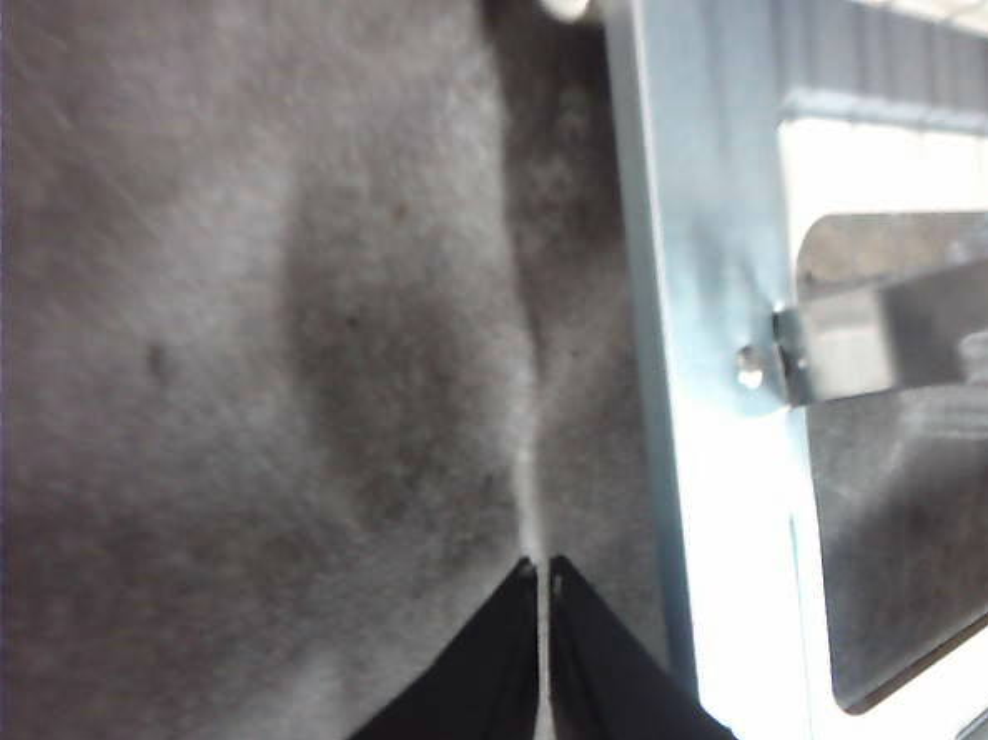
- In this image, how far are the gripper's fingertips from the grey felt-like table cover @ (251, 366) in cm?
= 5.8
